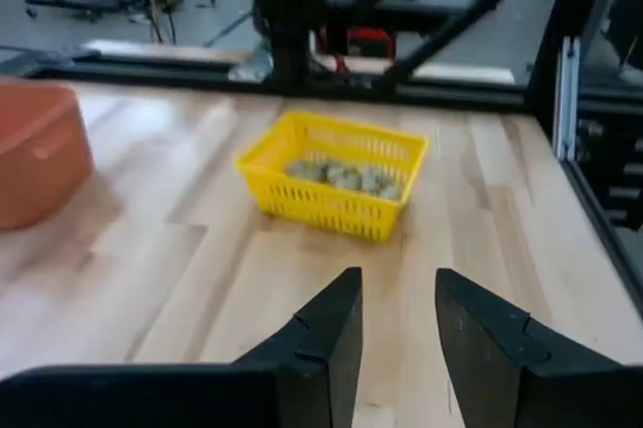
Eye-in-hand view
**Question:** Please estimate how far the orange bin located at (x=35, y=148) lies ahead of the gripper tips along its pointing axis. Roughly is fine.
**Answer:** I'd say 22 centimetres.

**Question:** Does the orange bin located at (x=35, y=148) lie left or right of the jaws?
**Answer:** My answer: left.

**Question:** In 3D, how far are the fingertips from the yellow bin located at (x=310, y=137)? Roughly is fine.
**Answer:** Roughly 33 centimetres.

